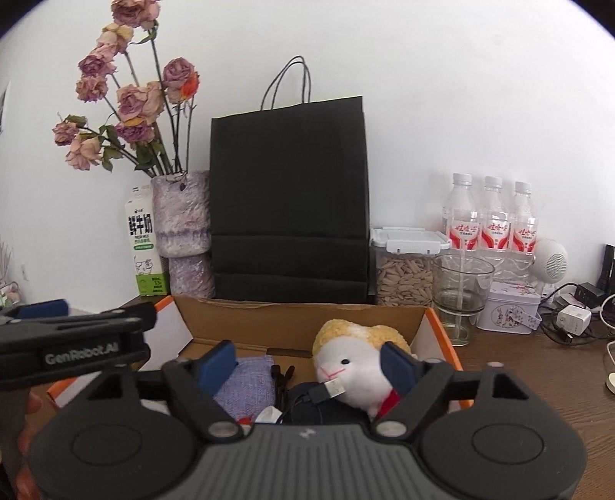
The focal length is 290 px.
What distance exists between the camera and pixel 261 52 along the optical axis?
16.82 inches

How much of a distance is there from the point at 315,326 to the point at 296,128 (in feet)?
0.91

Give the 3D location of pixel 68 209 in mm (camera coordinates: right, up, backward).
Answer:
(-799, 228, -680)

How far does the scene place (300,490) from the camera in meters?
0.04

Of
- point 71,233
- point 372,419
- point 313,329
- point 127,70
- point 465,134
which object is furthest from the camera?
point 71,233

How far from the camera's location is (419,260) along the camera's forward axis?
385mm

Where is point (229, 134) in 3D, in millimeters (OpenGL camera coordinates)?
(-127, 228, -401)

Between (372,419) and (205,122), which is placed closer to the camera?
(372,419)

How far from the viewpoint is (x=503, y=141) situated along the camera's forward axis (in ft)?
1.26

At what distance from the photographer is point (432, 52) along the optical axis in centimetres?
36.0

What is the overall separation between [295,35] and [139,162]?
0.38m

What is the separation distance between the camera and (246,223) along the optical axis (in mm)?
436

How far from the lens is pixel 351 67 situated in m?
0.41

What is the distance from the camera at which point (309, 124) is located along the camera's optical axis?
363 mm

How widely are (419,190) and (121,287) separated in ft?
2.63

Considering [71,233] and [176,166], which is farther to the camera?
[71,233]

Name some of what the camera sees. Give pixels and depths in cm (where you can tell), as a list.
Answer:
- plush sheep (358, 362): 20.9 cm
- purple cloth (246, 381): 28.0 cm
- black USB cable (331, 389)
- seed jar (406, 269): 39.5 cm
- red scrap (244, 419)
- glass (461, 296)

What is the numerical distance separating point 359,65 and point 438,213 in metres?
0.31
